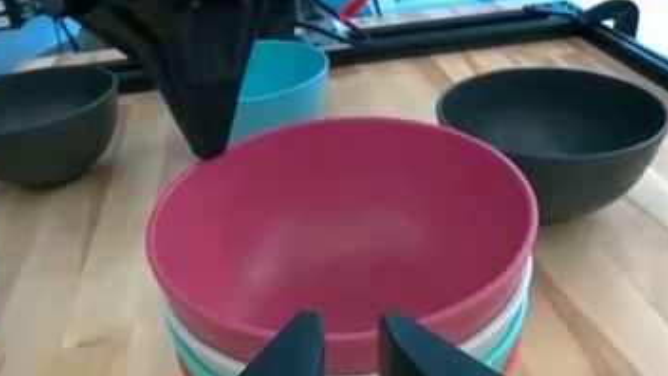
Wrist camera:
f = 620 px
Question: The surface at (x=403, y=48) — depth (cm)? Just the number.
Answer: 75.3

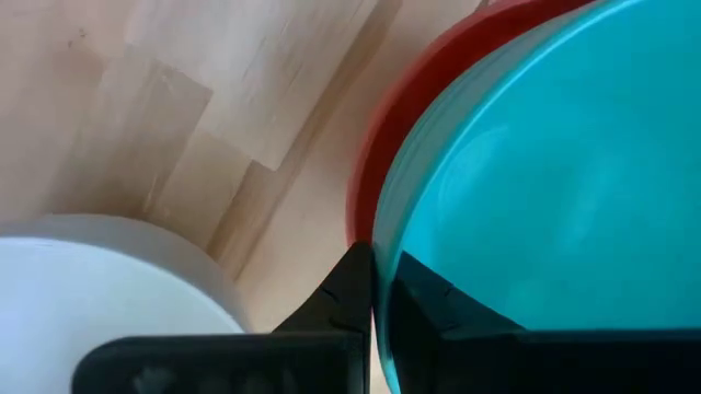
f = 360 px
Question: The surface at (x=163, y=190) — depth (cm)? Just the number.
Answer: 17.8

